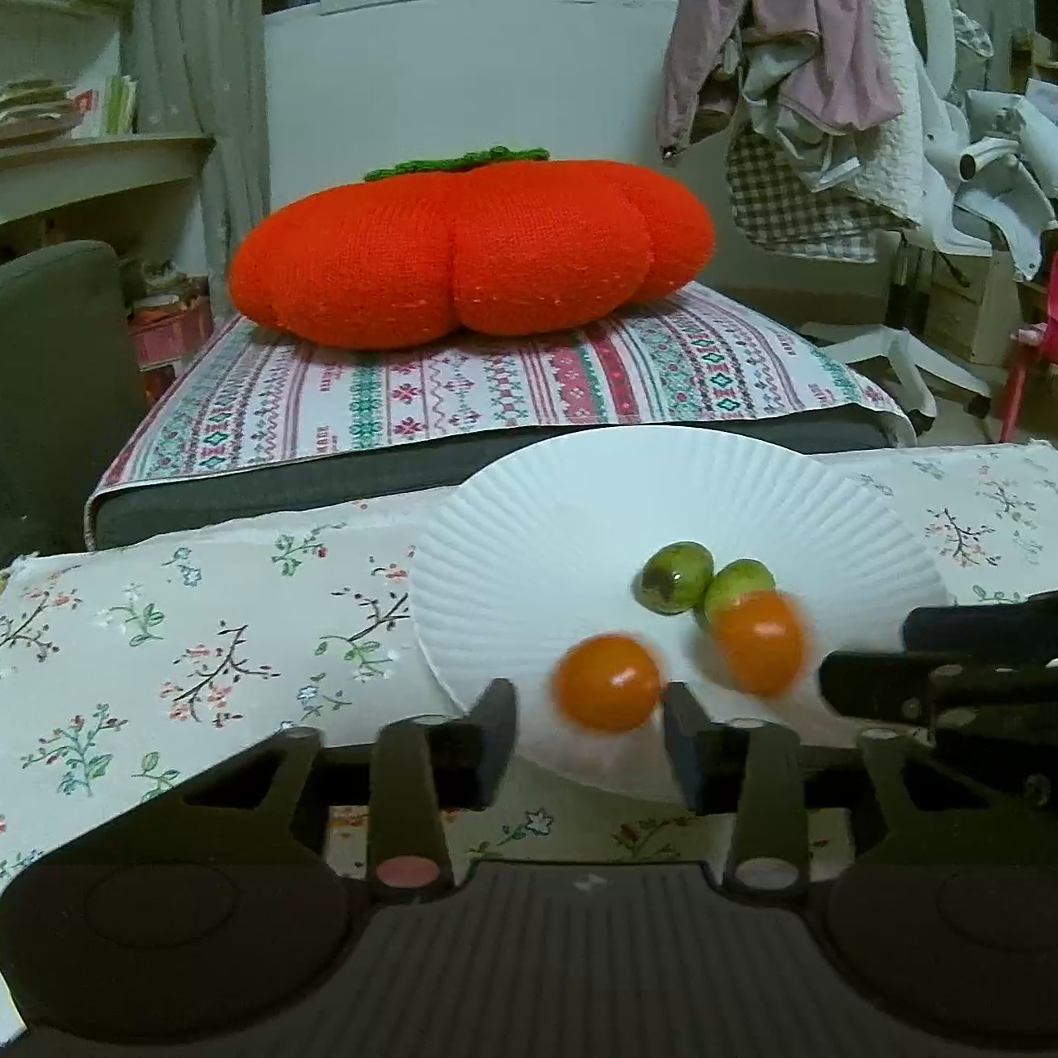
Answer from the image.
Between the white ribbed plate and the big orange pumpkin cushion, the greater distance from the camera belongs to the big orange pumpkin cushion.
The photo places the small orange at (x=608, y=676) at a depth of 15 cm.
